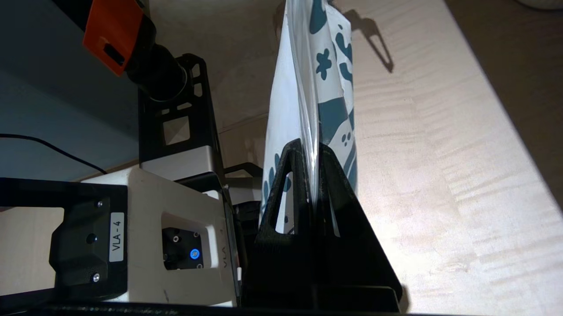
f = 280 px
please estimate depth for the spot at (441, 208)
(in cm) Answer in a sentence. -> Relative to the camera, the spot at (441, 208) sits at a depth of 26.8 centimetres.
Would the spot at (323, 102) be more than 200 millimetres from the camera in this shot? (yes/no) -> no
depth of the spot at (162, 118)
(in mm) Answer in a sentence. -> The spot at (162, 118) appears at a camera distance of 557 millimetres.
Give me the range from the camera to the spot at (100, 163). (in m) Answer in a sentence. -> In camera coordinates, the spot at (100, 163) has a depth of 1.231 metres.
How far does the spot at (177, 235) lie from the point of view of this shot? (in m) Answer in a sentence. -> The distance between the lens and the spot at (177, 235) is 0.485 metres.
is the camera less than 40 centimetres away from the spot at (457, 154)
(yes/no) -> yes
